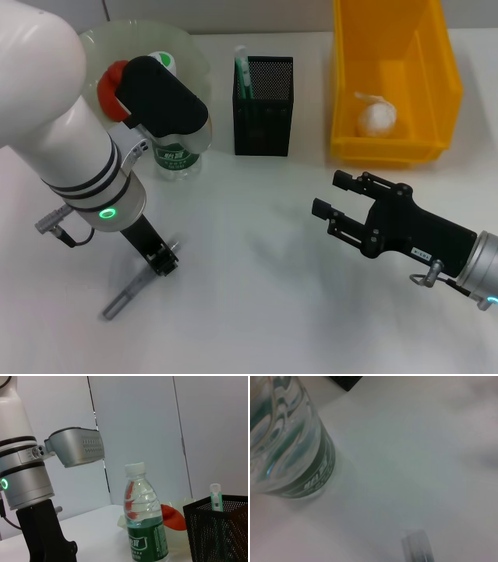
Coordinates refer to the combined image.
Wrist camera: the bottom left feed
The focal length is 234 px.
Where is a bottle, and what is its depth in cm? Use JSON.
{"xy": [145, 523], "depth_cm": 35.0}
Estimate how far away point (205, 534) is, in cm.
30.0
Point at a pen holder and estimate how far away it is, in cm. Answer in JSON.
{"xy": [217, 531], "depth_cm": 28.5}
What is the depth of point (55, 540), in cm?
31.7
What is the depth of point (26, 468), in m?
0.303
